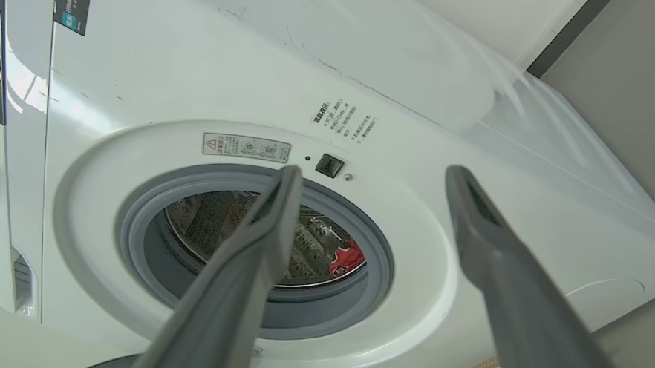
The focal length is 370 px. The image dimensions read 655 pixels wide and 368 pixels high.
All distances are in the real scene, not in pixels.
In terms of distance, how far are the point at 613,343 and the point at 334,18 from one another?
0.580 m

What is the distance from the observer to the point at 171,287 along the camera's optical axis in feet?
1.811

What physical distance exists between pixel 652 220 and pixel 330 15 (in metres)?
0.465

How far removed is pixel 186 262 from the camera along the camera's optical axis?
23.68 inches

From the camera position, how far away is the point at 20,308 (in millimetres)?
594

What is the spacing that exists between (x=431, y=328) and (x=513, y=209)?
24.5 centimetres

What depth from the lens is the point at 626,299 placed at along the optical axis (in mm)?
437

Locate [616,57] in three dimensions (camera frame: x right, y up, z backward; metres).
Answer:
(0.585, 0.256, -0.654)

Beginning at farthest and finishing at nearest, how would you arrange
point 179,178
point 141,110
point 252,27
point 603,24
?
point 603,24 → point 179,178 → point 141,110 → point 252,27

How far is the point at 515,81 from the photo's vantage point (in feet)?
2.016

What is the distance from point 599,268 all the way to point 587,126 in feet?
1.249

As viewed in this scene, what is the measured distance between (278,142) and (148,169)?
14.4cm

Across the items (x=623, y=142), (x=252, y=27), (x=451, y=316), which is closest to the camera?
(x=252, y=27)

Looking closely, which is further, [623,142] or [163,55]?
[623,142]

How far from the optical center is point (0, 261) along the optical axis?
1.706 feet

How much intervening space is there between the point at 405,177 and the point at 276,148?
12.7 cm

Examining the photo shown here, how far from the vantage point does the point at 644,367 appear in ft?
1.436

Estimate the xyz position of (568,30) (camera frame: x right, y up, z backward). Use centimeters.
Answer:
(57.3, 36.6, -77.9)

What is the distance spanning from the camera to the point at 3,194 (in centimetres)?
42.4

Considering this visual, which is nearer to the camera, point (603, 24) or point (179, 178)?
point (179, 178)

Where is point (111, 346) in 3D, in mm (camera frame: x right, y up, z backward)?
(-342, -258, -627)

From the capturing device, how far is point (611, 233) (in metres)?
0.364

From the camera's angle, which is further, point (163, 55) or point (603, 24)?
point (603, 24)
